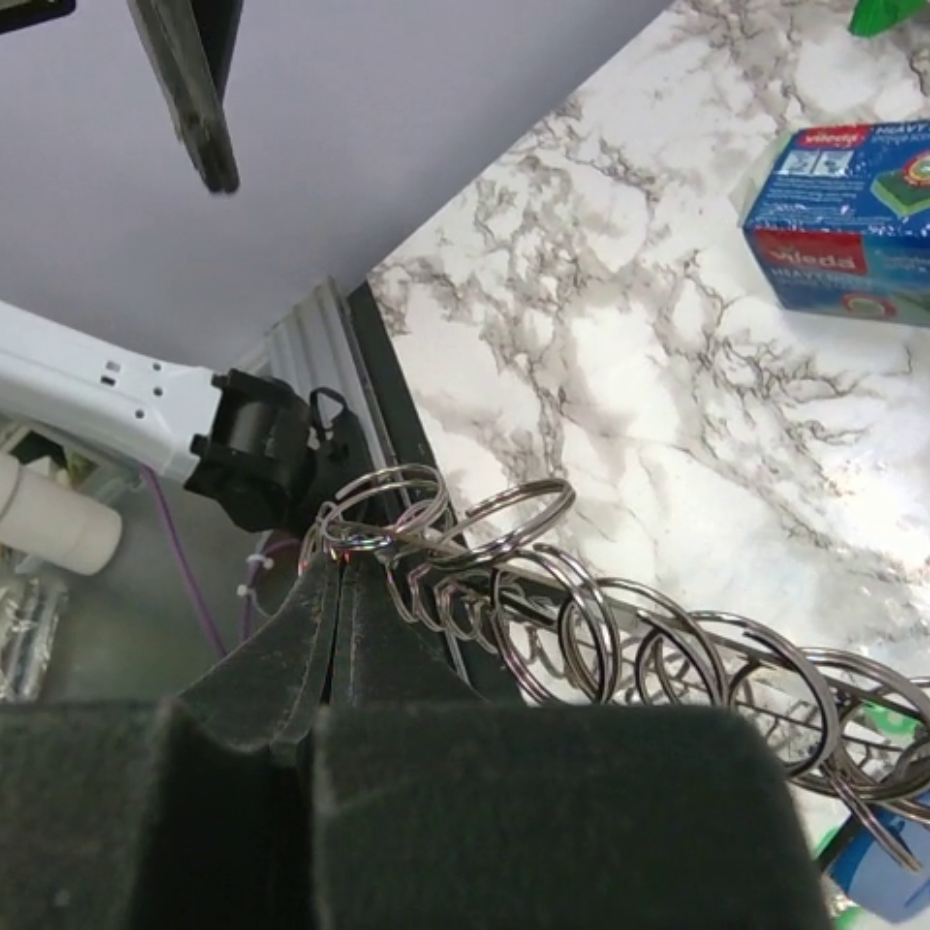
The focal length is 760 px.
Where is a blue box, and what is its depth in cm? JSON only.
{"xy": [868, 221], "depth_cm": 33.2}
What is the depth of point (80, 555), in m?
0.79
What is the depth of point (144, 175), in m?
0.65
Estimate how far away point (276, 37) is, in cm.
59.8
